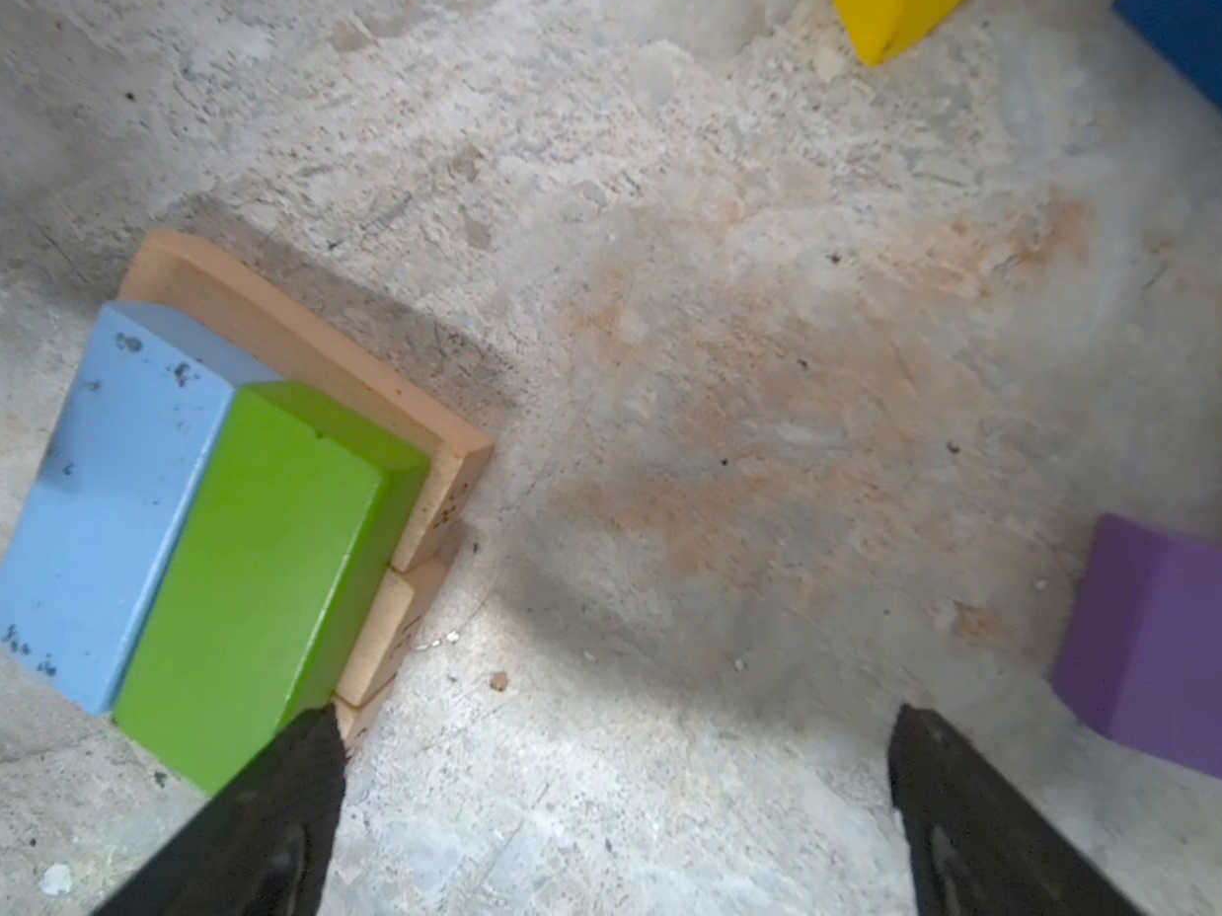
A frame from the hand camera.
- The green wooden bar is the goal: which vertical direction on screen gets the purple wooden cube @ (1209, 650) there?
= up
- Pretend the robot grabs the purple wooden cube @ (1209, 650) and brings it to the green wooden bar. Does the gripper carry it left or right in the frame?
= left
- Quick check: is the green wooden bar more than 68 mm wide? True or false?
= False
